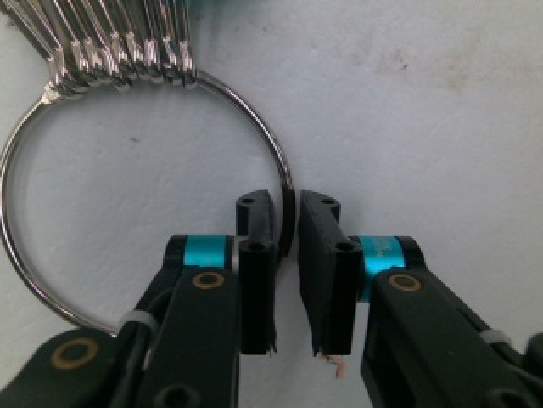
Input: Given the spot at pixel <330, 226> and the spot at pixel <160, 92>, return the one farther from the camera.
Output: the spot at pixel <160, 92>
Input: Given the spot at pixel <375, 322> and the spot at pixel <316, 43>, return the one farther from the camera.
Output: the spot at pixel <316, 43>
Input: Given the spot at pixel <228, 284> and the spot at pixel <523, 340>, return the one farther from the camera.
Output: the spot at pixel <523, 340>
